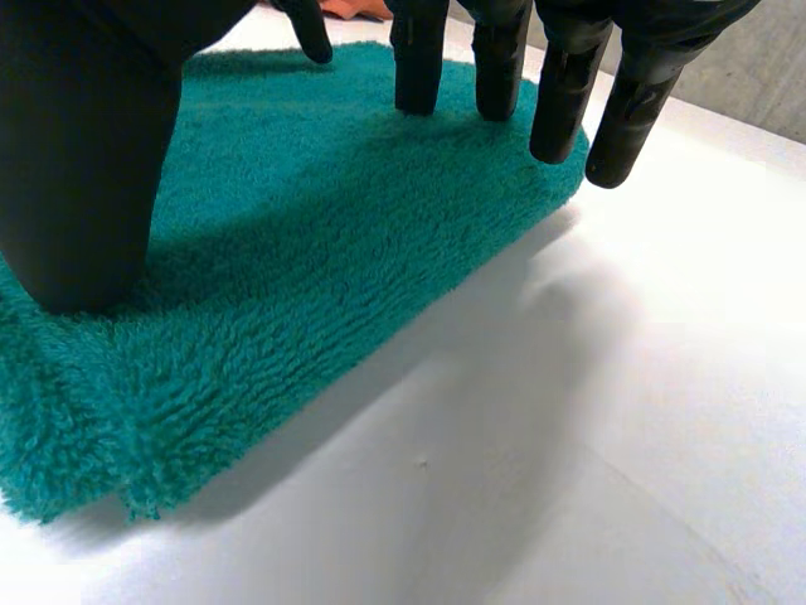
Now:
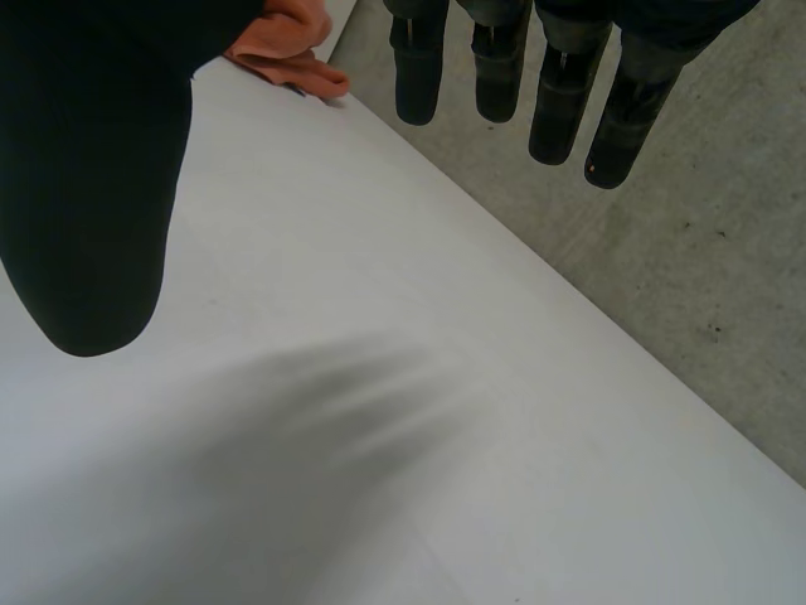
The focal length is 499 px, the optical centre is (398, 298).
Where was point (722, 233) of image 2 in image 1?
out of view
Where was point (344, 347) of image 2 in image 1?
[538, 300]
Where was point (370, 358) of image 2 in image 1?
[583, 308]
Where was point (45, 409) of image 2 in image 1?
[82, 538]
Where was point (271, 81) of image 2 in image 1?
[341, 17]
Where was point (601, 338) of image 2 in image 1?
out of view
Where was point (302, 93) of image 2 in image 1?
[380, 21]
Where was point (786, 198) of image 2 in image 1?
out of view
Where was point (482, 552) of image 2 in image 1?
out of view
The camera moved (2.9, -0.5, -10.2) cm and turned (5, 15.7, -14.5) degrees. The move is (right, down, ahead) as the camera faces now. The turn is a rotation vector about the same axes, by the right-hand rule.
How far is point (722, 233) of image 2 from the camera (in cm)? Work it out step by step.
In image 1: out of view, so can't triangulate
Depth: about 60.0 cm
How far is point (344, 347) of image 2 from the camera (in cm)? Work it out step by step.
In image 1: (538, 300)
Lens distortion: small
With the camera's turn undone = (538, 300) rotated by (-5, -15.7, 14.5) degrees = (389, 360)
Parallax in x = 389 - 344 = 45 px
Pixels from centre = 389 - 398 = -9 px
Depth = (focal length * move right - pixels from centre * move ahead) / parallax = (499 * 2.9 - (-9) * (-10.2)) / 45 = (1447.1 - 91.8) / 45 = 1355.3 / 45 = 30.1 cm
